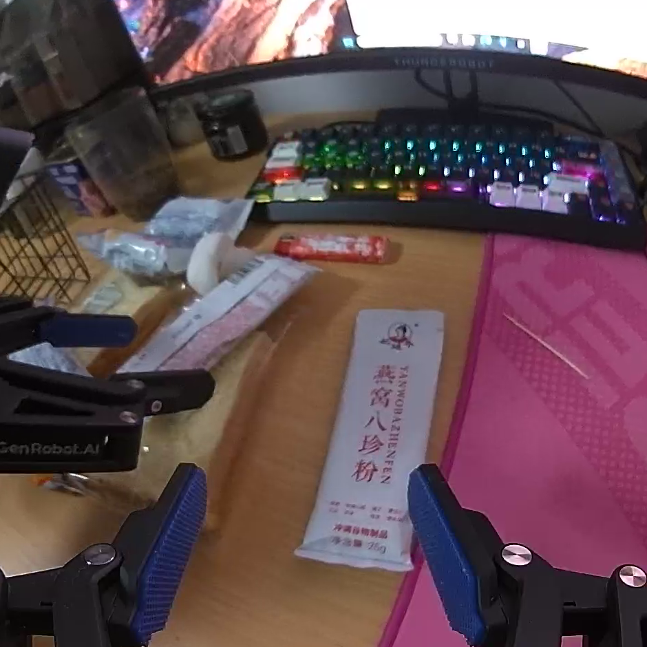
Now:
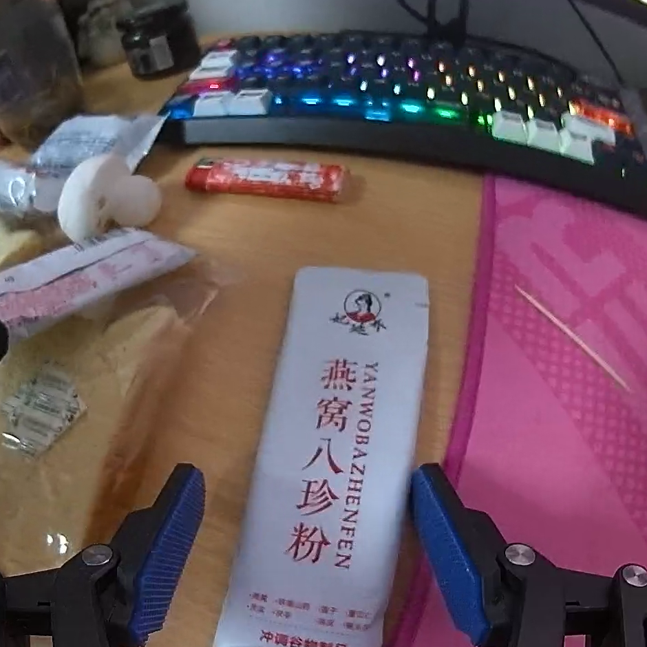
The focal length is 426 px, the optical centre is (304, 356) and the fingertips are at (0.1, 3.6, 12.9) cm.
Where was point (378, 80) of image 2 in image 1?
[406, 166]
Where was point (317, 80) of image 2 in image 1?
[363, 169]
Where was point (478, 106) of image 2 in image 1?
[480, 180]
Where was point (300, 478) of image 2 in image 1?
[360, 434]
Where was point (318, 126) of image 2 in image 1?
[365, 207]
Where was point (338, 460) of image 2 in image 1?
[384, 423]
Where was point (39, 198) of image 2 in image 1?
[169, 263]
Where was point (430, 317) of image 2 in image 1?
[444, 338]
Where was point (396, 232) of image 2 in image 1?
[423, 282]
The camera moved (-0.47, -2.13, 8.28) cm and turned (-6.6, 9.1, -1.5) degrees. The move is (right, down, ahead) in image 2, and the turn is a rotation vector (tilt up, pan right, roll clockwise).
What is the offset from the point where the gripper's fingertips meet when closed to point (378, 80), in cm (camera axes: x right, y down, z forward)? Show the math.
In image 1: (406, 166)
Lens distortion: too large to triangulate
Depth ≈ 19.3 cm
Right of the camera ≈ 4.0 cm
Down from the camera ≈ -15.0 cm
Offset = (right, down, depth) − fingertips = (4.0, -15.0, 19.3) − (0.1, 3.6, 12.9) = (3.9, -18.6, 6.4) cm
Between the fingers? no
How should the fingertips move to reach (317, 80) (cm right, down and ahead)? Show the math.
In image 1: (363, 169)
Lens distortion: too large to triangulate
Depth ≈ 20.2 cm
Right of the camera ≈ 0.8 cm
Down from the camera ≈ -15.4 cm
Offset = (right, down, depth) − fingertips = (0.8, -15.4, 20.2) − (0.1, 3.6, 12.9) = (0.7, -19.0, 7.3) cm
Between the fingers? no
